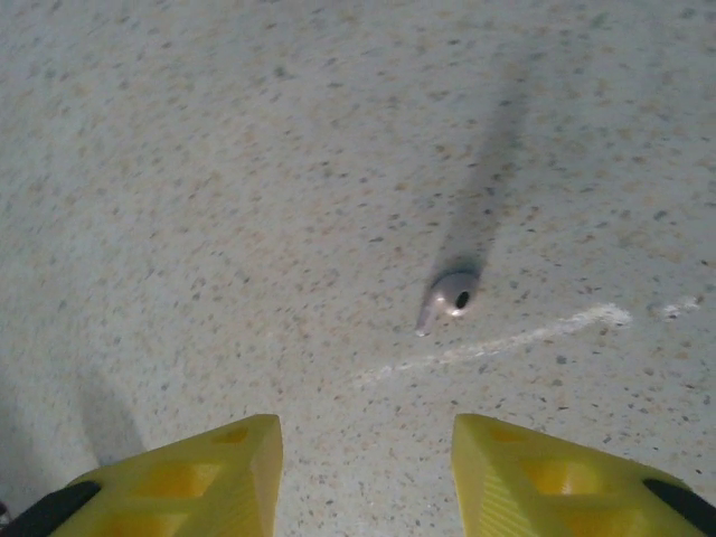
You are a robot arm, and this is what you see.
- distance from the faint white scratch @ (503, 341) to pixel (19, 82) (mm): 236
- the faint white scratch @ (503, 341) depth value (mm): 164
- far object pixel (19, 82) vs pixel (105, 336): pixel (105, 336)
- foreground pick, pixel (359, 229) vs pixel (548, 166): pixel (548, 166)
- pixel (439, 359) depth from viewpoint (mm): 176
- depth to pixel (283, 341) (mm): 200
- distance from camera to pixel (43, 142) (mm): 203
